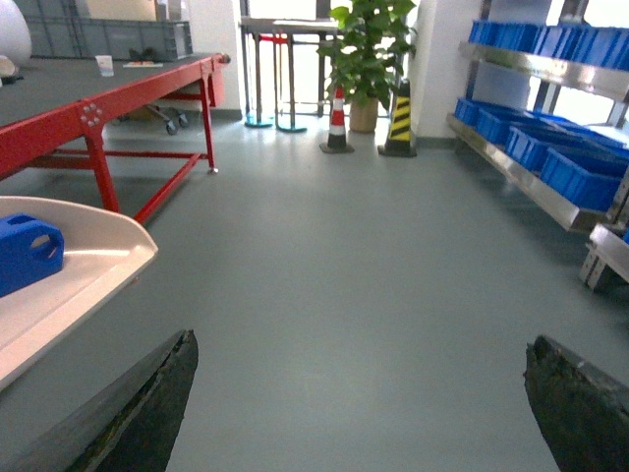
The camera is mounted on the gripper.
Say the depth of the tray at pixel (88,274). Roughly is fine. around 313 millimeters
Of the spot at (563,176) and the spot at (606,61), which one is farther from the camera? the spot at (563,176)
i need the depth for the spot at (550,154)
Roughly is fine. around 2059 millimeters
